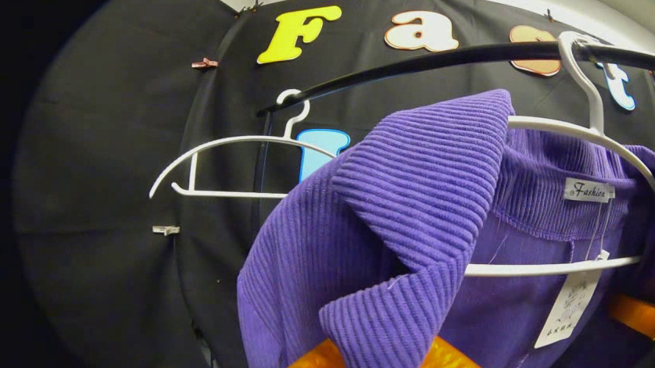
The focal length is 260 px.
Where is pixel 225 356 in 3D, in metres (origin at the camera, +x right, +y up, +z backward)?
(-0.498, -0.800, -0.762)

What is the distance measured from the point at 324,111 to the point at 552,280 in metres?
0.688

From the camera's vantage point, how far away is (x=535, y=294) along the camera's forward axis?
10.6 centimetres

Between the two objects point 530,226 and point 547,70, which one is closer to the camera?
point 530,226

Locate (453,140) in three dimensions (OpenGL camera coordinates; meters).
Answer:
(0.043, 0.018, -0.078)

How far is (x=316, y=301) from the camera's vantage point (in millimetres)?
108

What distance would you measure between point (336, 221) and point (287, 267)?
38 millimetres

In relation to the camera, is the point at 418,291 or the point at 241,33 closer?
the point at 418,291

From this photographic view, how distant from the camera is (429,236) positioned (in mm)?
68

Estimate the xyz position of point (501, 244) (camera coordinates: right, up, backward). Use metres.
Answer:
(0.094, -0.037, -0.108)

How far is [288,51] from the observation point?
0.790m

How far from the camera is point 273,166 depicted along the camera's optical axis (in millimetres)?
775

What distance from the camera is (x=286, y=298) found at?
113 millimetres

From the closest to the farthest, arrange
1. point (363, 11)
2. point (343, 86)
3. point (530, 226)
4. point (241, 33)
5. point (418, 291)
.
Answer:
point (418, 291) → point (530, 226) → point (343, 86) → point (363, 11) → point (241, 33)

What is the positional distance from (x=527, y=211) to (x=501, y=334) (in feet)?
0.332

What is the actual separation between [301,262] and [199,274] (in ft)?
3.193

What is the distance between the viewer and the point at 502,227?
0.108 meters

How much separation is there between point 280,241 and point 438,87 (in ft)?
2.150

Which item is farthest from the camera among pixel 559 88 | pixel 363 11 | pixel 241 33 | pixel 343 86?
pixel 241 33

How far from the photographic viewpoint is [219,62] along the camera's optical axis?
0.949 m

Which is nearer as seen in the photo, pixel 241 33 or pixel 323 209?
pixel 323 209

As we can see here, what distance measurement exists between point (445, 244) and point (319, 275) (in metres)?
0.063

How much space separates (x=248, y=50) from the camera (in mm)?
885
